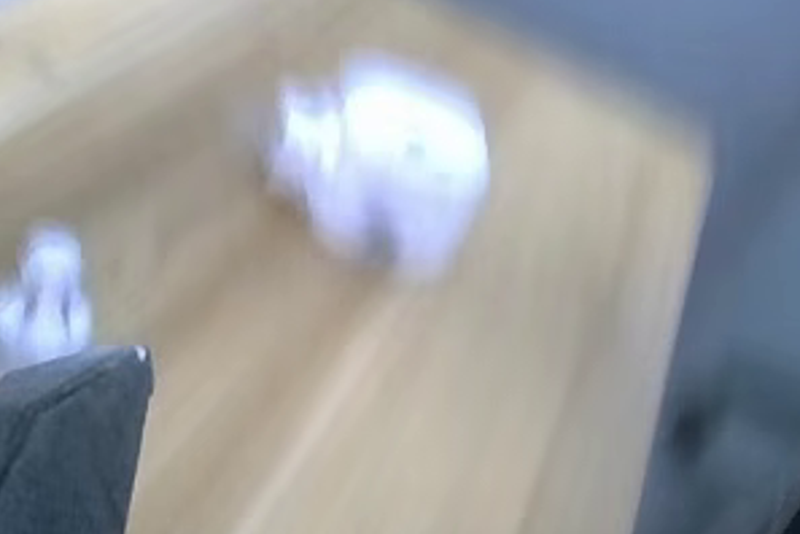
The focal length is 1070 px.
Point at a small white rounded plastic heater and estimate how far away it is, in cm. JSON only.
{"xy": [381, 163], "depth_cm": 36.8}
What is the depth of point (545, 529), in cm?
31.8
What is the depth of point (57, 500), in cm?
7.7
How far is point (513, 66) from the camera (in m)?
0.572
